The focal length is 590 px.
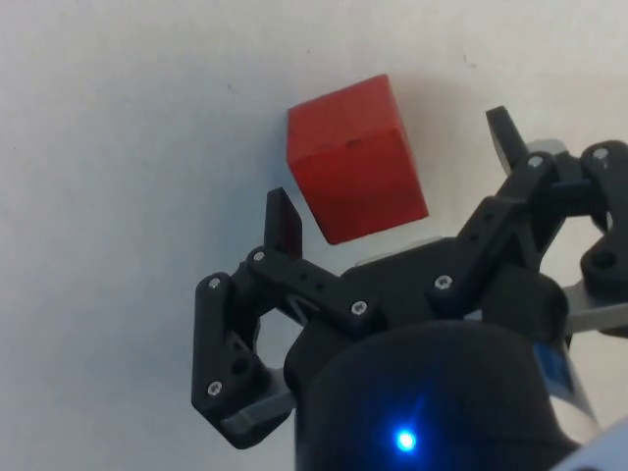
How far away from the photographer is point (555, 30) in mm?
263

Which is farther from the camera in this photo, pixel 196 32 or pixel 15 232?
pixel 15 232

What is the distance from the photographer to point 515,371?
0.110 meters

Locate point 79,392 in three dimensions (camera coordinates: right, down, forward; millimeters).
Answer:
(-164, 102, 419)

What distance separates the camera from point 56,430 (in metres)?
0.446

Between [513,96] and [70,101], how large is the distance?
0.209 m

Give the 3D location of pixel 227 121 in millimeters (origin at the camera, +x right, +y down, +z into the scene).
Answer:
(-43, -61, 290)

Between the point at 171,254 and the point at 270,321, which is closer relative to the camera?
the point at 171,254

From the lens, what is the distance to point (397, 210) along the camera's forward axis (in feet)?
0.853

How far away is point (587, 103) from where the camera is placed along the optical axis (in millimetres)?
285

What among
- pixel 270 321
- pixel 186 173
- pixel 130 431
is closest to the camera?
pixel 186 173

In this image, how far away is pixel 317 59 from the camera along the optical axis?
271 mm

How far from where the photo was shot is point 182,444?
459 millimetres

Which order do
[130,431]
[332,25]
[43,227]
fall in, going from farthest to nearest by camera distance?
[130,431] → [43,227] → [332,25]

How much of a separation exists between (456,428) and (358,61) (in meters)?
0.203

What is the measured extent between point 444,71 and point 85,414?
34.2cm

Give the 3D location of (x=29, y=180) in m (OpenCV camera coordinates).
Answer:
(-0.148, -0.034, 0.311)

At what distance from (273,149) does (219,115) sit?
0.102 feet

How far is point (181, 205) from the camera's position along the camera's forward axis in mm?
320

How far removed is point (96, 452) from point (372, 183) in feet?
1.122

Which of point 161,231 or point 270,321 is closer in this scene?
point 161,231

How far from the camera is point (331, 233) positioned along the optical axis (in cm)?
26.8

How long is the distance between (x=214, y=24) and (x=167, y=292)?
0.165m
